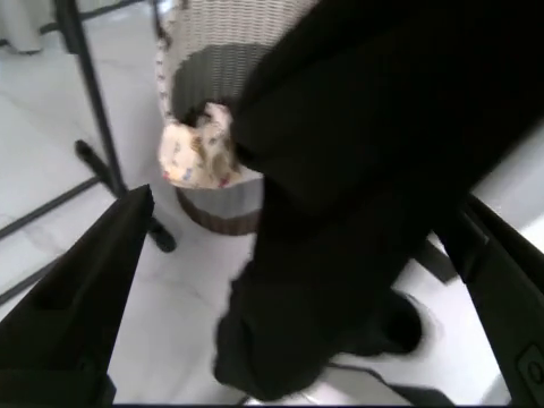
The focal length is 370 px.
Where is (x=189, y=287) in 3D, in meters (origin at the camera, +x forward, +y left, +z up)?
(0.871, 0.195, -0.198)

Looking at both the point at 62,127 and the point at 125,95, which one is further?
the point at 125,95

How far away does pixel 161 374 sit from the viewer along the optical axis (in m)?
0.762

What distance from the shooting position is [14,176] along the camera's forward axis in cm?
93.4

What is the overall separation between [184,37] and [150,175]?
391mm

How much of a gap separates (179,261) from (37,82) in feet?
2.464

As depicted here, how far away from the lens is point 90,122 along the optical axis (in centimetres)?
107.2

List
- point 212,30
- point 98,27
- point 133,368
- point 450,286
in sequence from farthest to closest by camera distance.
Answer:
point 98,27, point 450,286, point 212,30, point 133,368

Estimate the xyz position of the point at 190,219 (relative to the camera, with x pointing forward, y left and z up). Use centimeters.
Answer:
(96.0, 21.1, -4.1)

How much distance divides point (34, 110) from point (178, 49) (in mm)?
582

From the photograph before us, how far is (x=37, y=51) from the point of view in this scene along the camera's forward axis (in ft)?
3.866

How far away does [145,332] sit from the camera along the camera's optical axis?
2.616 ft

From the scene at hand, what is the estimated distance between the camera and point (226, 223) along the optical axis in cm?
86.2

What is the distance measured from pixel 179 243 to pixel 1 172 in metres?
0.499

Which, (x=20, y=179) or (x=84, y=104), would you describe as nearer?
(x=20, y=179)

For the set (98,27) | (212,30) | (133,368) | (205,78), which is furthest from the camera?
(98,27)

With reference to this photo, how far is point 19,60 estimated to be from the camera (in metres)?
1.152

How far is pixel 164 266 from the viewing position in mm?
883

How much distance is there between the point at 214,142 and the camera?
511mm

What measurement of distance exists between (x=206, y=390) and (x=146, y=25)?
1.262m

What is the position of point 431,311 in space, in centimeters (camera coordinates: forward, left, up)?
(94.1, -40.3, -27.2)

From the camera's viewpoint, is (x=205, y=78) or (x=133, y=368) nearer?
(x=133, y=368)

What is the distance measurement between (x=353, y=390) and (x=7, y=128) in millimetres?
1087
